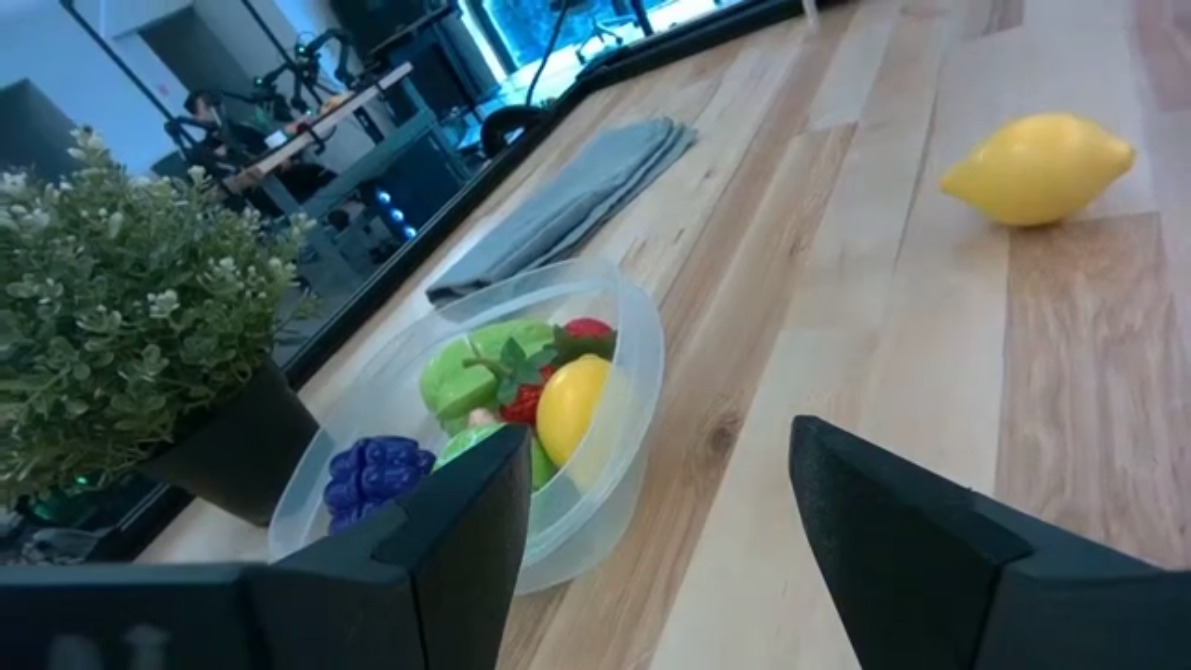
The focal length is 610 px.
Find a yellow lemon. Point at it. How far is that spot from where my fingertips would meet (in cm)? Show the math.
Where the fingertips would meet: at (657, 446), depth ≈ 11.0 cm
Yellow lemon: at (1031, 175), depth ≈ 23.7 cm
Ahead = object depth - fingertip depth = 23.7 - 11.0 = 12.7 cm
Right of the fingertips ≈ 16.1 cm
Down from the fingertips ≈ -8.5 cm
Straight-line distance = sqrt(ahead^2 + right^2 + down^2) = sqrt(12.7^2 + 16.1^2 + (-8.5)^2) = 22.2 cm
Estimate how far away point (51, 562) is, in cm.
39.8
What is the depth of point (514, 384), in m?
0.278
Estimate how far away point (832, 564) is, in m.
0.090
